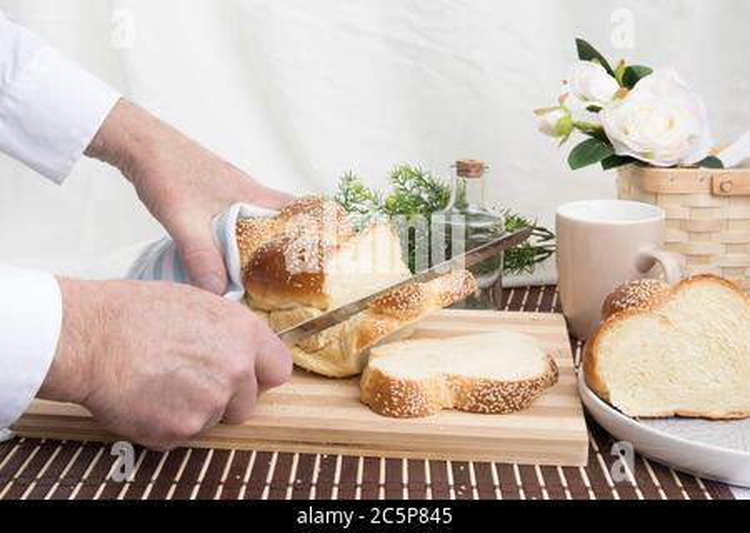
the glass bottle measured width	5 cm
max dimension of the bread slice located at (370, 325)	14 cm
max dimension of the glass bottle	12 cm
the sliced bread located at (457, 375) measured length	13 cm
